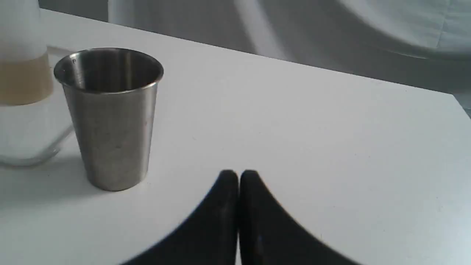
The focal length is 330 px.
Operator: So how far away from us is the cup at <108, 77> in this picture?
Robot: ~12.9in
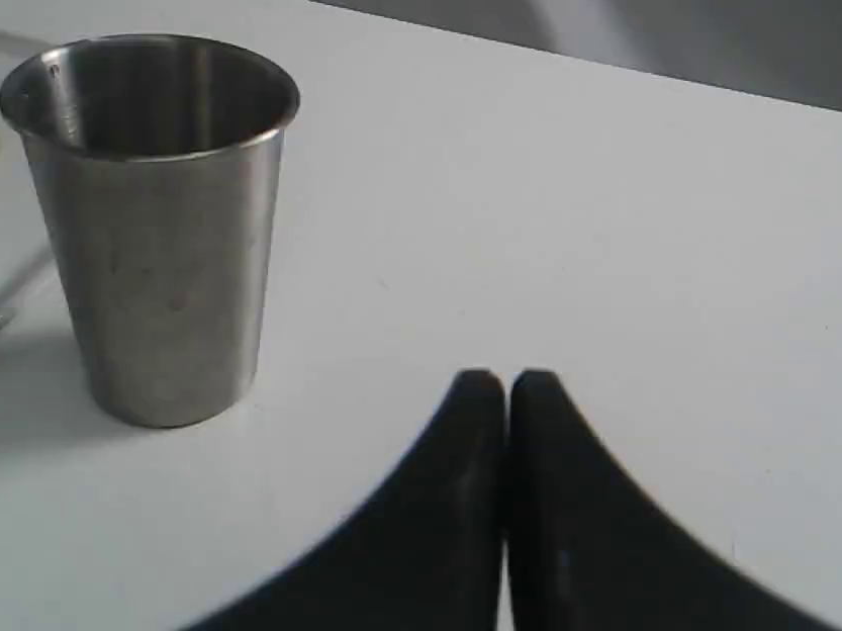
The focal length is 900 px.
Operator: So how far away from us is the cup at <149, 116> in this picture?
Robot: ~12.9in
